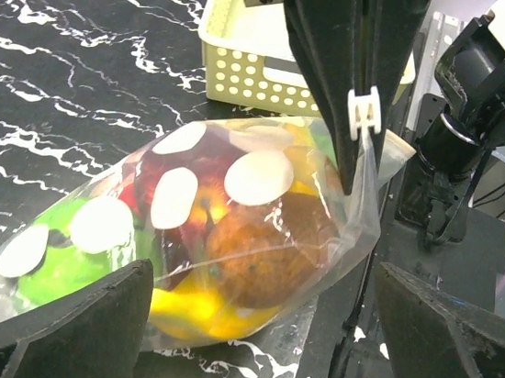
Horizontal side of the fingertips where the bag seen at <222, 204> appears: left
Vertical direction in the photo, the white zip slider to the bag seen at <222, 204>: down.
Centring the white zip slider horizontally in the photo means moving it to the left.
